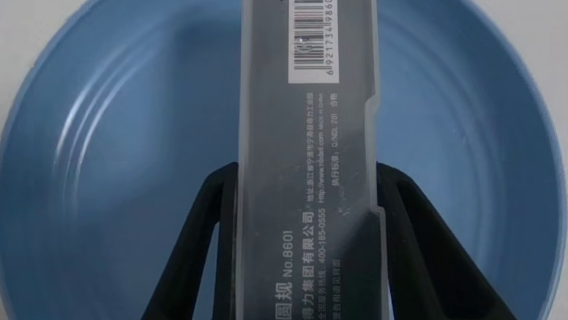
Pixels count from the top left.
range to the grey translucent plastic case @ <309, 169>:
11.1 centimeters
viewer distance to the spot at pixel <157, 132>:
18.9 centimeters
d_depth(the spot at pixel <110, 242>, the white barcode label @ <312, 25>):
6.2 centimeters
the spot at pixel <157, 132>–the grey translucent plastic case @ <309, 169> distance:
9.8 centimeters
